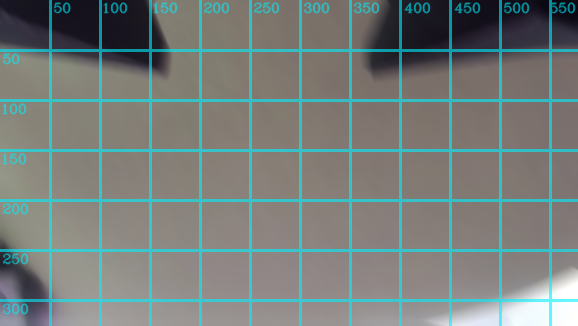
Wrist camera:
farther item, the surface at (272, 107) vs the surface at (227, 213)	surface at (227, 213)
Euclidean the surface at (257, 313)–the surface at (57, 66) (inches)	15.3
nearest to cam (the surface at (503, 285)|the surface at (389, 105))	surface at (389, 105)
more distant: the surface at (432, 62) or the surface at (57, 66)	surface at (57, 66)
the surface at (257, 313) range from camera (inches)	16.0
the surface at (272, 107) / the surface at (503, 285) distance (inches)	13.7
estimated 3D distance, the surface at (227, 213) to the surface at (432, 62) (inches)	11.8
